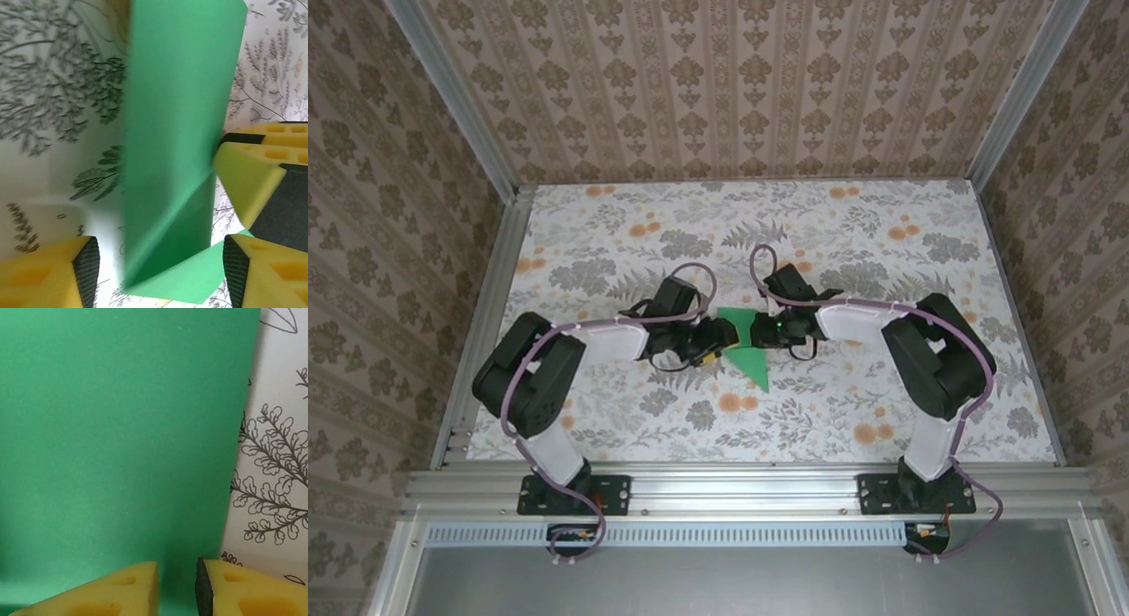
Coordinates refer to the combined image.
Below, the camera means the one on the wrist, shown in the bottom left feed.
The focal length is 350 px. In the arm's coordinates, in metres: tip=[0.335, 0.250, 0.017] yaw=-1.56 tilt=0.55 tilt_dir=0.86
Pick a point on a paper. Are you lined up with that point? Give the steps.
Paper: pixel (65, 425)
Going straight down, the gripper lands at: (180, 575)
Gap right in the image ≈ -0.027 m
Gap up in the image ≈ 0.040 m
Image right, in the arm's axes = (cos(yaw), sin(yaw)) = (cos(-1.56), sin(-1.56)) = (0.011, -1.000)
Image up, in the arm's axes = (-sin(yaw), cos(yaw)) = (1.000, 0.011)
Move = gap right * image right + gap up * image up = -0.027 * (0.011, -1.000) + 0.040 * (1.000, 0.011) = (0.040, 0.027) m
Target = tip + move = (0.335, 0.250) + (0.040, 0.027) = (0.375, 0.277) m
Distance to move = sqrt(0.040^2 + 0.027^2) = 0.048 m
Lined up (within 0.02 m)? 0.048 >= 0.02, so no
